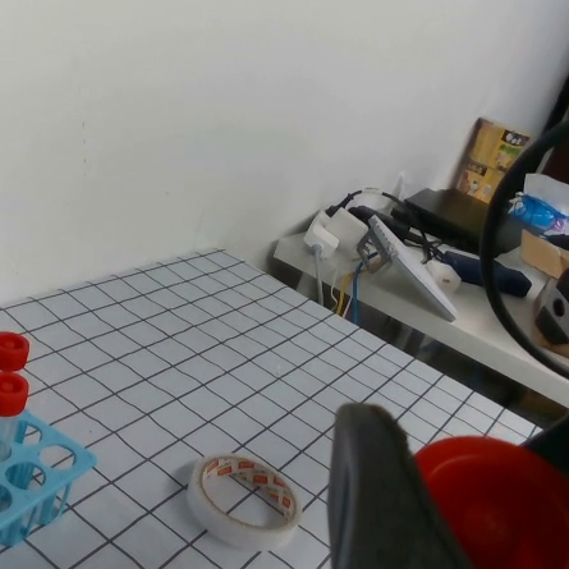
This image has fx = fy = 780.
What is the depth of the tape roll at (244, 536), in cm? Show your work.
Physical size ≈ 8.3 cm
Opposite edges: (192, 476), (296, 528)
Size in pixels = √((296 - 192)² + (528 - 476)²) = 116 px
Distance = focal length · physical size / size in pixels = 780 · 8.3 / 116 = 55.8 cm
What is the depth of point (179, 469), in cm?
59.8
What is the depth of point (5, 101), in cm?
64.8
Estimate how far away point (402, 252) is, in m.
1.168
